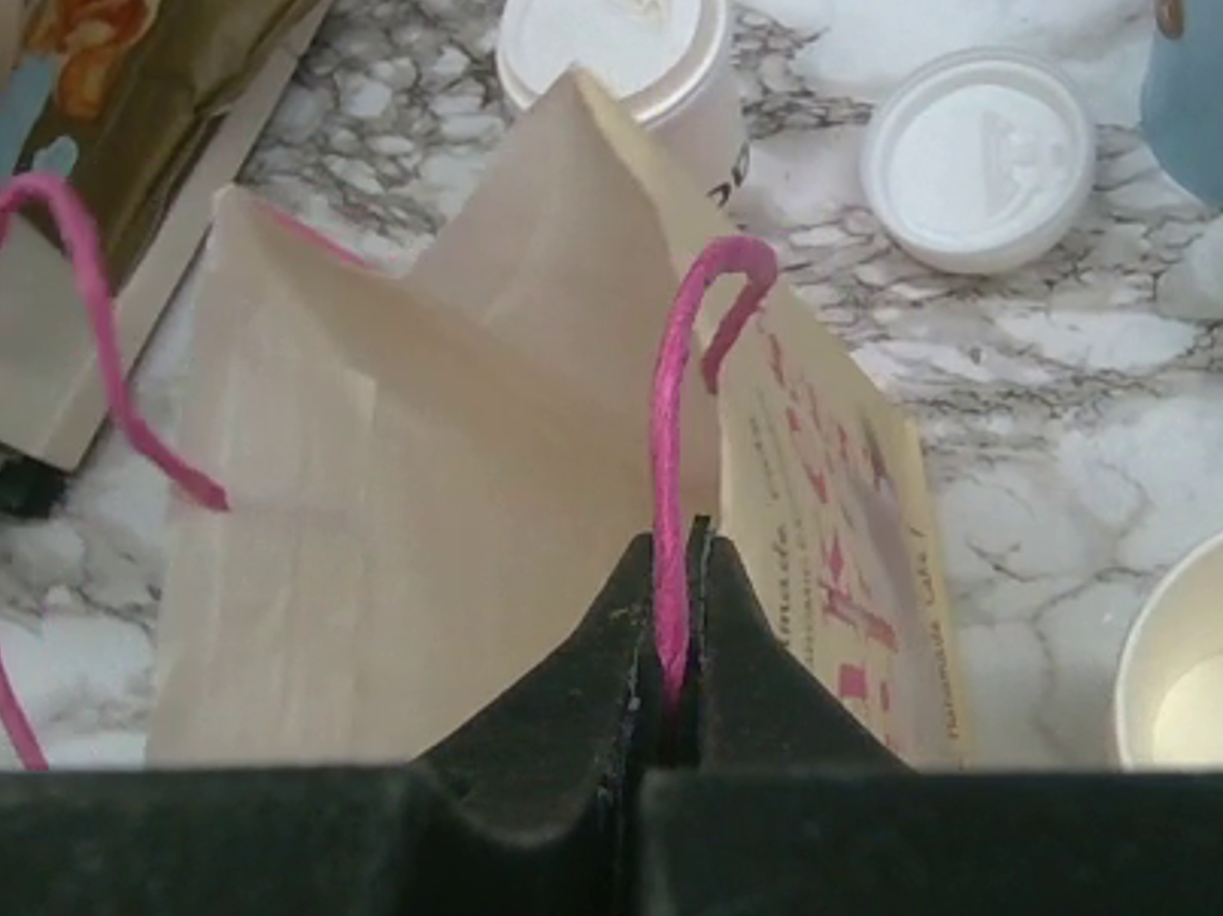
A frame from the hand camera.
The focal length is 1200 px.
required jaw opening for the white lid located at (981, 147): 4 inches
